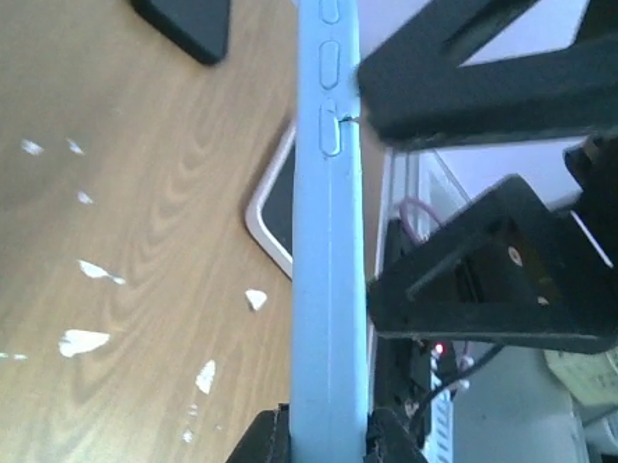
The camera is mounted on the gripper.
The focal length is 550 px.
Give me the range from the camera to the point at (537, 213). [inches] 7.3 in
The point at (589, 426) from the point at (329, 273), distance (inches)? 42.5 in
The point at (329, 273) or the point at (589, 426), farther from camera? the point at (589, 426)
Does the point at (29, 331) lie beyond 5.5 in of the camera? yep
By what amount is the point at (287, 220) deeper than the point at (156, 266) (inches)? 3.6 in
For this image, determine the depth of the point at (454, 63). [inches] 3.7 in
Let me check the distance from the point at (537, 213) to the point at (156, 266). [inches] 7.4 in
